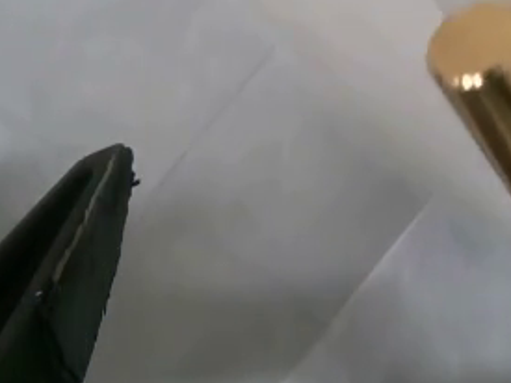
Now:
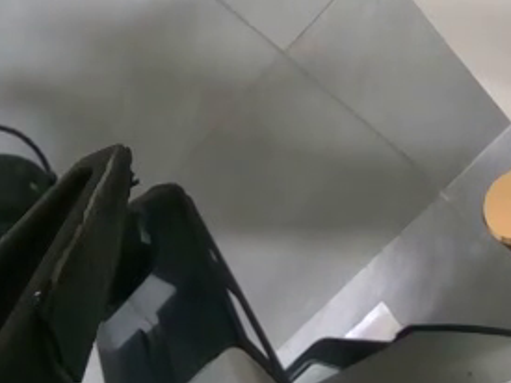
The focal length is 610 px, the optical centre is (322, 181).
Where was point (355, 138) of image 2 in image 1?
[233, 278]
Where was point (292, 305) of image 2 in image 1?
out of view
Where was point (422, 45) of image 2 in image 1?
[292, 178]
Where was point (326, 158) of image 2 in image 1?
[203, 303]
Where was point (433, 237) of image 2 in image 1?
[328, 370]
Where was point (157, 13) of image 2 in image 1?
out of view
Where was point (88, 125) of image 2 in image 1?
out of view
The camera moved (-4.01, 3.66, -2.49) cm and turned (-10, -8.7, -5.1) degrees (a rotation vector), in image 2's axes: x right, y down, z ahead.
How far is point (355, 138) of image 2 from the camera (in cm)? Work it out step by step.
In image 1: (233, 278)
Lens distortion: small
With the camera's turn undone = (233, 278) rotated by (10, 8.7, 5.1) degrees = (323, 166)
Disparity in x = 323 − 355 = -32 px
Pixels from centre = 323 − 322 = 1 px
Depth = (focal length × move right − pixels from centre × move ahead) / disparity = (610 × (-4.01) − 1 × (-2.49)) / (-32) = (-2446.1 − (-2.49)) / (-32) = -2443.61 / (-32) = 76.4 cm
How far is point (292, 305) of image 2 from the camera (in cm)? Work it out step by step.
In image 1: out of view, so can't triangulate
Estimated depth ≈ 94.8 cm
